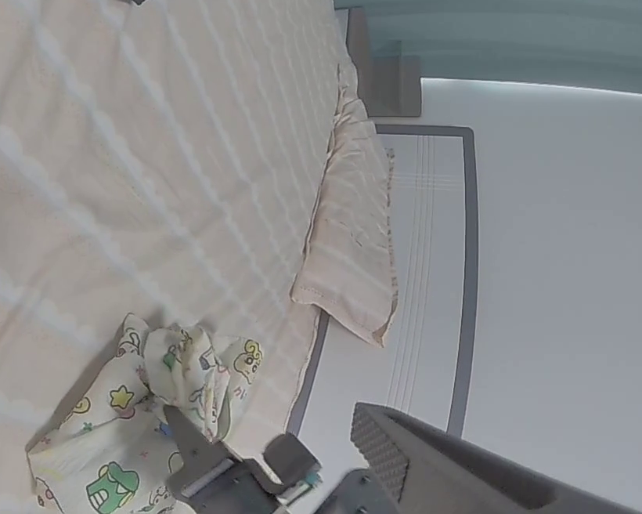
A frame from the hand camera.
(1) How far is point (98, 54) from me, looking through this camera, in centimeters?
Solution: Roughly 25.9 cm.
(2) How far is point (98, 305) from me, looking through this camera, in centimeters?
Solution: Roughly 30.7 cm.
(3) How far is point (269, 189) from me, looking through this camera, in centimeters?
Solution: Roughly 68.9 cm.
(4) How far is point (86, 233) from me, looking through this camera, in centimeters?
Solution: Roughly 27.8 cm.
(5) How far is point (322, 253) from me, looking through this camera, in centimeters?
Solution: Roughly 97.4 cm.
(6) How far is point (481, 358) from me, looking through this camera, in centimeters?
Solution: Roughly 119.1 cm.
